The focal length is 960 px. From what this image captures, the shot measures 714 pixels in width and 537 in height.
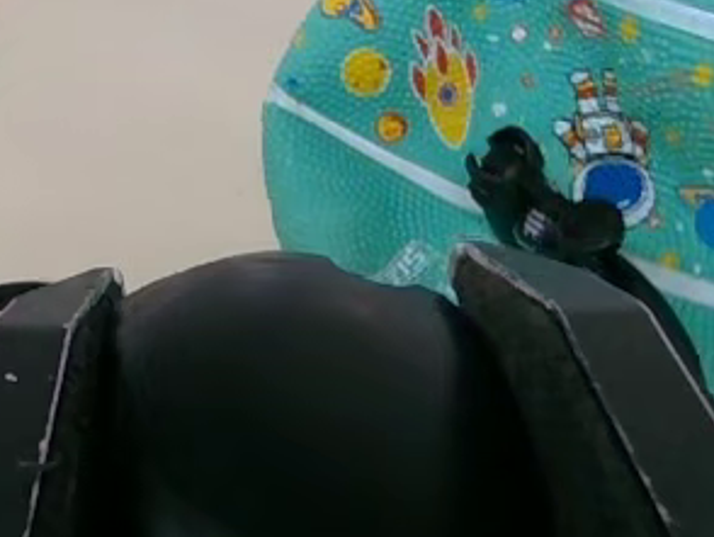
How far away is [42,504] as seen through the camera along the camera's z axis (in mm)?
59

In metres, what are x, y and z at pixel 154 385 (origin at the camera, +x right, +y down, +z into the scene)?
(-0.016, 0.009, 0.074)

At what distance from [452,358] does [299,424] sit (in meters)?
0.016

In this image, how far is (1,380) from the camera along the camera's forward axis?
6.7 centimetres

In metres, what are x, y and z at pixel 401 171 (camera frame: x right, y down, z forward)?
(0.011, -0.026, 0.258)

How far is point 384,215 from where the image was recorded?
0.848 ft

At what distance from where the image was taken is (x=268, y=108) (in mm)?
272

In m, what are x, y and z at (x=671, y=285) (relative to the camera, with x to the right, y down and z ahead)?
(0.072, 0.004, 0.235)

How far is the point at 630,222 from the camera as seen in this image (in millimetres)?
238

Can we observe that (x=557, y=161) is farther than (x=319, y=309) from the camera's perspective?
Yes

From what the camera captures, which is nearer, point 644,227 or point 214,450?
point 214,450

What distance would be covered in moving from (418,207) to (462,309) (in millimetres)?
165

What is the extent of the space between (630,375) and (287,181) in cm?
20.2

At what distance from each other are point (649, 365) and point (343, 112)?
198 mm

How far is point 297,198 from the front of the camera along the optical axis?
0.265m

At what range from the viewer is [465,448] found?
0.076 metres

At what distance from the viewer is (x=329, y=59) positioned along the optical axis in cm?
26.2

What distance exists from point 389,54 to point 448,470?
19.8cm

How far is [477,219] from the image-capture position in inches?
9.97

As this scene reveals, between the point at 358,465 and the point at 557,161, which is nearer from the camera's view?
the point at 358,465
